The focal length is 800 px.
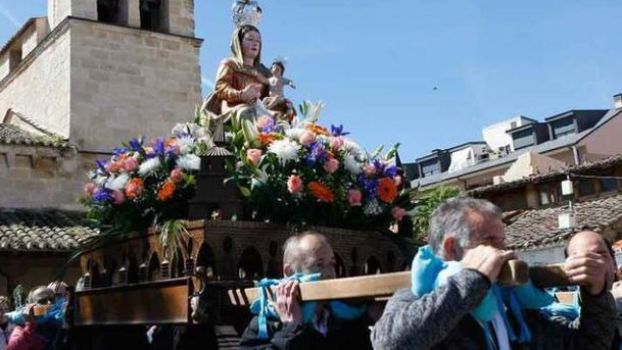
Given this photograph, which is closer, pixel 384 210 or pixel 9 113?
pixel 384 210

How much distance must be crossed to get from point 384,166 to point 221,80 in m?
1.41

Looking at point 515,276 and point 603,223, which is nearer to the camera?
point 515,276

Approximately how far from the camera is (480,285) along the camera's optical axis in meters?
2.16

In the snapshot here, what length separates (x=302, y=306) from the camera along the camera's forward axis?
304cm

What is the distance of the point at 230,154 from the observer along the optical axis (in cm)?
446

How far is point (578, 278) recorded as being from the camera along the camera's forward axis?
2.36 metres

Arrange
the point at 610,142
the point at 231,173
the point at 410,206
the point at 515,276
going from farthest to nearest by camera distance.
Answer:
the point at 610,142
the point at 410,206
the point at 231,173
the point at 515,276

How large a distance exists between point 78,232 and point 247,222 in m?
13.7

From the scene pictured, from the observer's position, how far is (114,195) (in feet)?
15.3

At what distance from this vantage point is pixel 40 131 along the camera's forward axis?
22.3m

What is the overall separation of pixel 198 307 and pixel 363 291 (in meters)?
1.05

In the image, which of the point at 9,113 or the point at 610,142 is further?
the point at 610,142

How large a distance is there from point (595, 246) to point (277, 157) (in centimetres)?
207

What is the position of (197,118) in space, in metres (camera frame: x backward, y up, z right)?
(-5.38, 0.38, -0.77)

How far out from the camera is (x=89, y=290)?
4.69m

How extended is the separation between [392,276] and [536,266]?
1.43 feet

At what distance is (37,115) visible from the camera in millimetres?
23396

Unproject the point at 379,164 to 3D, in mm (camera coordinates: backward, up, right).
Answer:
(-4877, 63, 418)

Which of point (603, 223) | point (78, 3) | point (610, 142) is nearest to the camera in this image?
point (603, 223)

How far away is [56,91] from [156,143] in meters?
18.7

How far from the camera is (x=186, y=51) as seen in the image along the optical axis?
23.7 metres

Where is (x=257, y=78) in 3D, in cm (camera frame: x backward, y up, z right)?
(-563, 69, -38)
